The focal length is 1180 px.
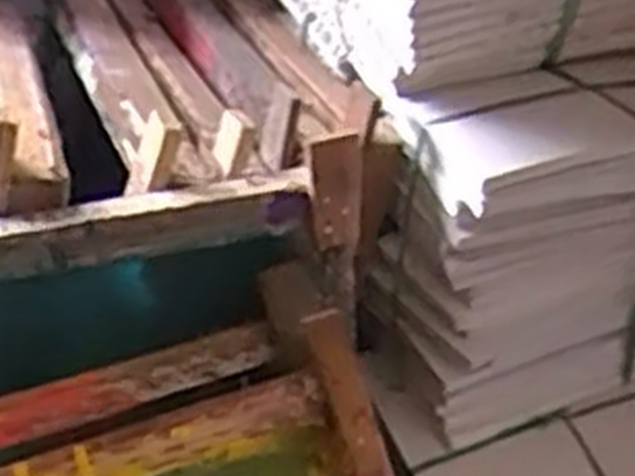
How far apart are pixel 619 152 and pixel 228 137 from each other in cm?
26.6

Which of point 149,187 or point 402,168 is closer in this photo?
point 149,187

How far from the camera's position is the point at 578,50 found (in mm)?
893

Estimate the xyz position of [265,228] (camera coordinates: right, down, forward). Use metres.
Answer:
(-0.033, -0.006, 0.755)

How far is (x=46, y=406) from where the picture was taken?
714mm

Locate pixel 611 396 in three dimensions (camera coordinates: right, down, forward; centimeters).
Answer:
(23.3, 12.5, 93.2)

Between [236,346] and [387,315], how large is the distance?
153mm

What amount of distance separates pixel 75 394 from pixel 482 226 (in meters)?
0.287

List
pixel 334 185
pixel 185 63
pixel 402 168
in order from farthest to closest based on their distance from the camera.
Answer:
pixel 185 63 → pixel 402 168 → pixel 334 185

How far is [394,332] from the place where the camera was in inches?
35.02

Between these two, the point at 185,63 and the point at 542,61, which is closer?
the point at 542,61

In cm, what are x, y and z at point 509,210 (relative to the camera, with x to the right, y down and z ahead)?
(12.9, -1.9, 79.3)

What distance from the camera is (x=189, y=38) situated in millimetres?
995

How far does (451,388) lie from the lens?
836 millimetres

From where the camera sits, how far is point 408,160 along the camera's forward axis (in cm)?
84.4

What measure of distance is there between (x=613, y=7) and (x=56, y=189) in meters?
0.447

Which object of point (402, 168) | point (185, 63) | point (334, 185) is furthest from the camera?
point (185, 63)

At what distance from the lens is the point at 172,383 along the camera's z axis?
746 millimetres

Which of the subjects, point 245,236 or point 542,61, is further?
point 542,61

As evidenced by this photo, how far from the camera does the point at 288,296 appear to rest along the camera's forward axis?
29.73 inches

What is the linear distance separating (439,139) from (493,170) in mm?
54

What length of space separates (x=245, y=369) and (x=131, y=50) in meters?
0.323

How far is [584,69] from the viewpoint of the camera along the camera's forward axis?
0.861 metres
